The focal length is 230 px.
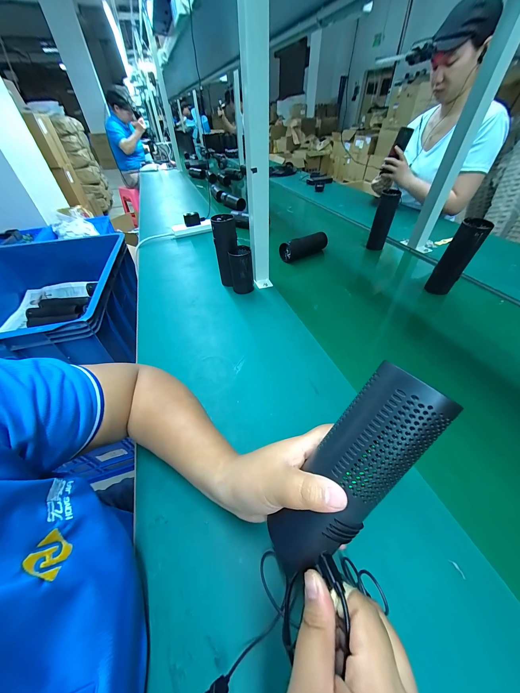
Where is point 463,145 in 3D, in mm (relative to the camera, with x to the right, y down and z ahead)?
(498, -493, 572)

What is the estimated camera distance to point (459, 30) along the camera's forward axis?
70.5cm

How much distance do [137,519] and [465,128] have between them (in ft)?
3.266

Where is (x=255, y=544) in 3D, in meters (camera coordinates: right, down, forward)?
(-0.005, 0.215, 0.253)

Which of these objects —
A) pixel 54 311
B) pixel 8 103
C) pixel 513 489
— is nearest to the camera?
pixel 513 489

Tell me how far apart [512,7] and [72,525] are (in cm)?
103.4

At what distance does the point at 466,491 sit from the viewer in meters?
0.456

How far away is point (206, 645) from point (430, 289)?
74.9cm

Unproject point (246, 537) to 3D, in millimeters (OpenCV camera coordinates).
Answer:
(-15, 212, 259)

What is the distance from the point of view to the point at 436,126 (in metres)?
0.914

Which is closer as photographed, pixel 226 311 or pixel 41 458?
pixel 41 458

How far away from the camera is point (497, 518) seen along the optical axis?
411mm

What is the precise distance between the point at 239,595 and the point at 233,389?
0.240 meters

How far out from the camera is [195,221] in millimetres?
878

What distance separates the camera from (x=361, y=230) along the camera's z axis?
114.2cm

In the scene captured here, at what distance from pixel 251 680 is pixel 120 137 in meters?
3.011

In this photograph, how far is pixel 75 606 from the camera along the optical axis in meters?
0.160

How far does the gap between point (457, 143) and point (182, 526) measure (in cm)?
96.1

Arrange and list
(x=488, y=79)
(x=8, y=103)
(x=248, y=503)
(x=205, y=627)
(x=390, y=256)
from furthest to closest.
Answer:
1. (x=8, y=103)
2. (x=390, y=256)
3. (x=488, y=79)
4. (x=205, y=627)
5. (x=248, y=503)

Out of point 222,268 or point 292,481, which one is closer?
point 292,481

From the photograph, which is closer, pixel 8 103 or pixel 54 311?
pixel 54 311

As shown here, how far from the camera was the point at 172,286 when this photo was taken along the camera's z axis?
64.1 cm

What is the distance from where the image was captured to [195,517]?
275 millimetres
